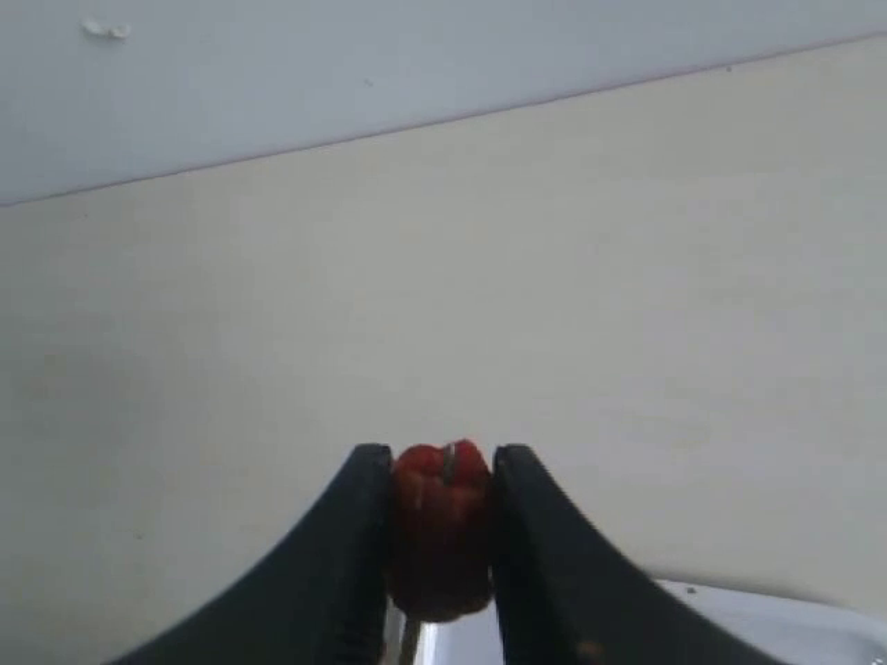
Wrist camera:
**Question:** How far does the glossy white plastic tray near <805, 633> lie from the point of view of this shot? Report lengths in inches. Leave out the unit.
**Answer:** 9.1

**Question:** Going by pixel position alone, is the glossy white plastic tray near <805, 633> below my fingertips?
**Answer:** yes

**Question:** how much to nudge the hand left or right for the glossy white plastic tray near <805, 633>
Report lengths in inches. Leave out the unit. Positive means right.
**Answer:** +4.9

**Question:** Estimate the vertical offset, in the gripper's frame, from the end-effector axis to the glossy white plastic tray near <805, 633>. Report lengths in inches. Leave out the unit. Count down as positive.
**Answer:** +4.4

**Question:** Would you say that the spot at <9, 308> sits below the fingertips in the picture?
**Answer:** no

